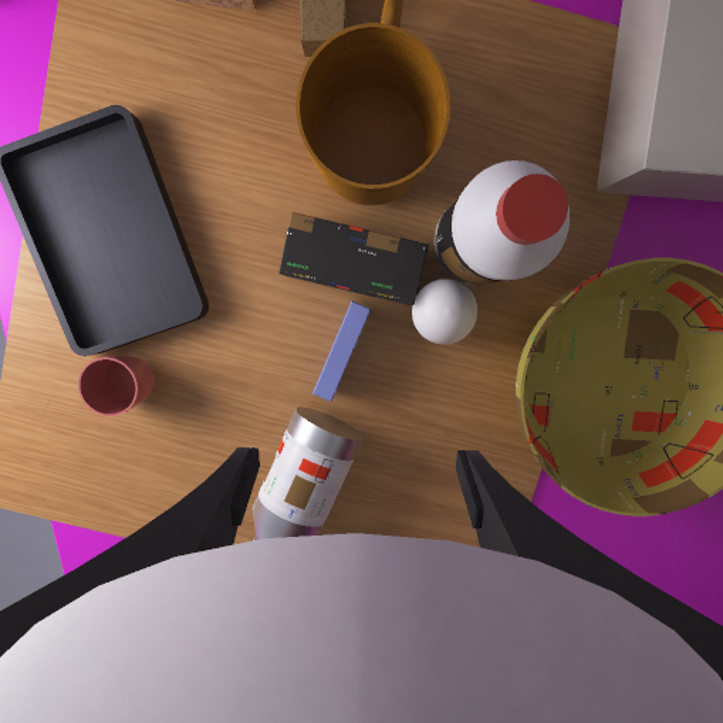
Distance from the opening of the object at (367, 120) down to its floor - 7.0cm
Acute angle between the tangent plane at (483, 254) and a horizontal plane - 56 degrees
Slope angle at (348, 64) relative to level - 87 degrees
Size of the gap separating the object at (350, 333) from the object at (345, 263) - 0.6cm
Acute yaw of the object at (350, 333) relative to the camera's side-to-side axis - 67 degrees
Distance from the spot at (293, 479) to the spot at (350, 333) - 10.1cm
